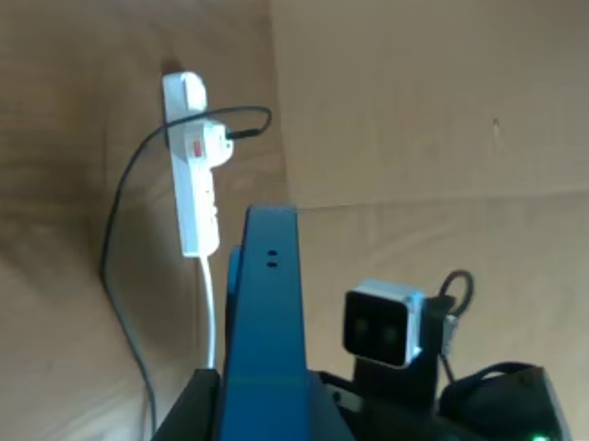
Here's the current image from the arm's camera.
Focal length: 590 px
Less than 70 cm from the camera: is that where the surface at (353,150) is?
no
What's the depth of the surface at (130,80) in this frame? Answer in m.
0.578 m from the camera.
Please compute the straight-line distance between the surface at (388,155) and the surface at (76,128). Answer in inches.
Roughly 24.8 in in a straight line.
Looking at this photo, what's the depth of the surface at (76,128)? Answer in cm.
That's 48.8 cm.
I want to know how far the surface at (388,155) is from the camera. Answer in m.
Depth: 1.013 m.
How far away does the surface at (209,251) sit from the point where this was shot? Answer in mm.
The depth is 678 mm.
